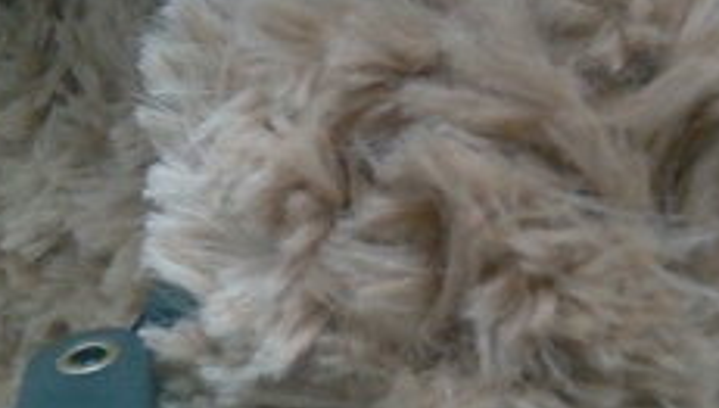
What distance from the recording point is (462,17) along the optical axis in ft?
0.225

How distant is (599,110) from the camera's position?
6.5 centimetres

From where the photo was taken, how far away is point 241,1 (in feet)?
0.257

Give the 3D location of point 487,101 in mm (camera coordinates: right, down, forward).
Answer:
(13, -10, 67)

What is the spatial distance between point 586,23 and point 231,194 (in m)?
0.040

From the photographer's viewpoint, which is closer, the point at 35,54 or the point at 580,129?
the point at 580,129

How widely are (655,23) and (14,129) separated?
99 mm

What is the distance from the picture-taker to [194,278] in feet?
0.246

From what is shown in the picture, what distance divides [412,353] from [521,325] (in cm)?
1.1

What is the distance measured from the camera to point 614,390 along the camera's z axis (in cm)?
6.0

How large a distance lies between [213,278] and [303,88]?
22 millimetres

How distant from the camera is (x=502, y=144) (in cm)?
6.7

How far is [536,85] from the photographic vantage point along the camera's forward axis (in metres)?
0.065

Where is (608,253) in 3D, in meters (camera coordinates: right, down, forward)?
(0.024, 0.005, 0.063)

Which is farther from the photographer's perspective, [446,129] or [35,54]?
[35,54]

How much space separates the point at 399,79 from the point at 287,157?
0.014 meters

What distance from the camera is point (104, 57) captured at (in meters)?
0.107

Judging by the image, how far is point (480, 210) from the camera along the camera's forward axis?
0.212 feet

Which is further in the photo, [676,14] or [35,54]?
[35,54]

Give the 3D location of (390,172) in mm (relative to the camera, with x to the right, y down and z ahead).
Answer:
(3, -3, 68)

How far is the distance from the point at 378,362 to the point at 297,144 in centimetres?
2.3
